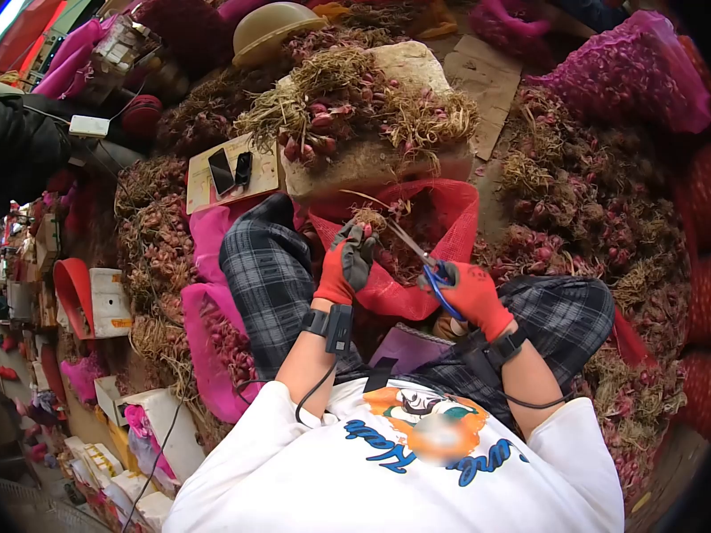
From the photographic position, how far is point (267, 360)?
0.42 m

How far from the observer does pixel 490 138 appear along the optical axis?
0.78m

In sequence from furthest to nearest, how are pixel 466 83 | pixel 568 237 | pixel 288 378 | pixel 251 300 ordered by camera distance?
1. pixel 466 83
2. pixel 568 237
3. pixel 251 300
4. pixel 288 378

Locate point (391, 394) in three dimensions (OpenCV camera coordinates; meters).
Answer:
(0.048, 0.165, 0.321)

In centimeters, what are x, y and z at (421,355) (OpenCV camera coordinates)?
(13.9, 18.6, 53.7)

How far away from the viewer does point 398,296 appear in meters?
0.50

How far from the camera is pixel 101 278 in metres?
1.00

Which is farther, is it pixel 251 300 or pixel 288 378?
pixel 251 300

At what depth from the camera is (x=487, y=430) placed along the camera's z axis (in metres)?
0.21

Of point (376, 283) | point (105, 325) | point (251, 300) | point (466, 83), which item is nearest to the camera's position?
point (251, 300)

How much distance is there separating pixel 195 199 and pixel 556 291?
41.58 inches

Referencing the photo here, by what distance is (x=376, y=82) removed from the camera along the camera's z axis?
0.51 metres

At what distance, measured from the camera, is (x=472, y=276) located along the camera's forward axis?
0.38m

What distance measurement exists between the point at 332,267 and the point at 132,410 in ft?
3.89

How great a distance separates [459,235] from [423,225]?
125 millimetres

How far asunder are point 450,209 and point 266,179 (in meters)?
0.53

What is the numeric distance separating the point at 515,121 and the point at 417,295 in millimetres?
792

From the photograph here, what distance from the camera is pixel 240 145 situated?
79.3 cm

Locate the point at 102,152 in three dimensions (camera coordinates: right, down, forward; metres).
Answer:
(-1.074, -0.488, 0.700)

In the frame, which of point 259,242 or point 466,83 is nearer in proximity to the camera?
point 259,242

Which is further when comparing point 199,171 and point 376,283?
point 199,171

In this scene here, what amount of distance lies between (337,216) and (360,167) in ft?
0.44

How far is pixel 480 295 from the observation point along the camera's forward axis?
36.1 cm
